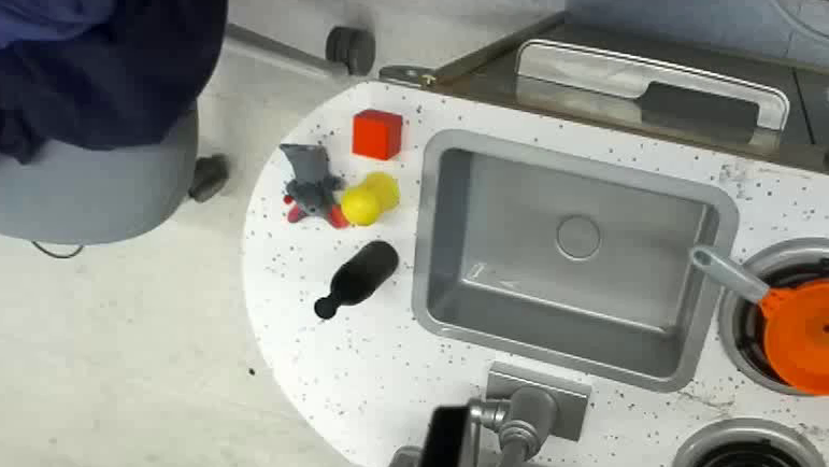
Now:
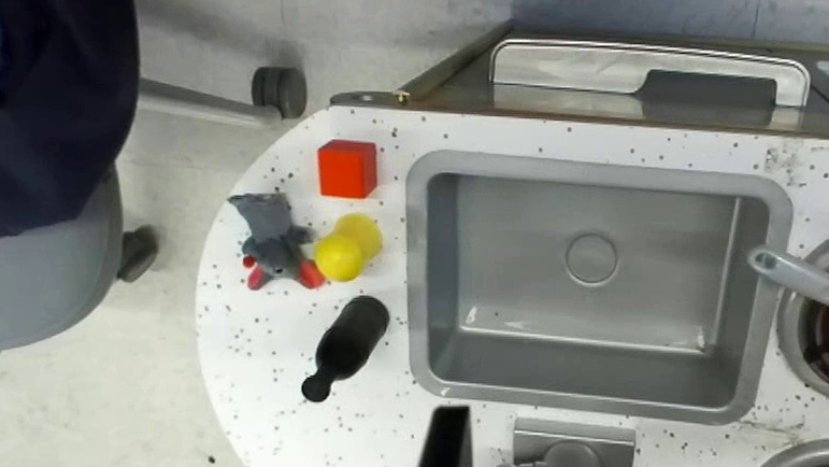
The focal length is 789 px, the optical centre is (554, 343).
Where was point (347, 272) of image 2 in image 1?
[366, 219]
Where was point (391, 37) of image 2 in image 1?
[457, 13]
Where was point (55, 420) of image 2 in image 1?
[121, 315]
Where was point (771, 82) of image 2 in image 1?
[755, 105]
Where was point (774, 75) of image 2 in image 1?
[758, 100]
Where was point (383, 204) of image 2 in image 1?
[403, 167]
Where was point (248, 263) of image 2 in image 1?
[288, 200]
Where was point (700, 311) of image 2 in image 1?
[665, 295]
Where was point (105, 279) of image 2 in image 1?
[177, 197]
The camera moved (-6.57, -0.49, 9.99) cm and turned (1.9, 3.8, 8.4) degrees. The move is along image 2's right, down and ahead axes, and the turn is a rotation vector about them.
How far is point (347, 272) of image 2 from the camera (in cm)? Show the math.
Same point in image 1: (366, 219)
Lens distortion: small
Without the rotation = (366, 219) rotated by (-1.9, -3.8, -8.4) degrees = (296, 277)
Parallax in x = 296 − 347 = -51 px
Pixels from centre = 296 − 554 = -258 px
Depth = (focal length × move right − pixels from centre × move ahead) ÷ parallax = (789 × (-6.57) − (-258) × 9.99) ÷ (-51) = (-5183.73 − (-2577.42)) ÷ (-51) = -2606.31 ÷ (-51) = 51.1 cm
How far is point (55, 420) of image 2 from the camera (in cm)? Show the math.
Same point in image 1: (121, 315)
Lens distortion: small
Without the rotation = (121, 315) rotated by (-1.9, -3.8, -8.4) degrees = (53, 411)
Parallax in y = 411 − 420 = -9 px, too small to triangulate
Depth ≈ 131.5 cm
